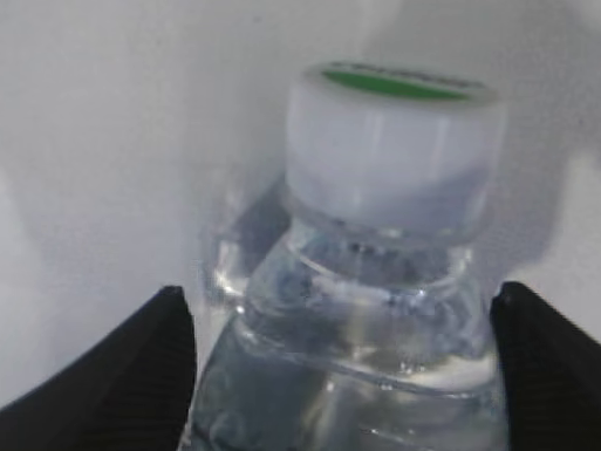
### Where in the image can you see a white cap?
x=388, y=156

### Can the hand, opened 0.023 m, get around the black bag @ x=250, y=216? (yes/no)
black bag not visible

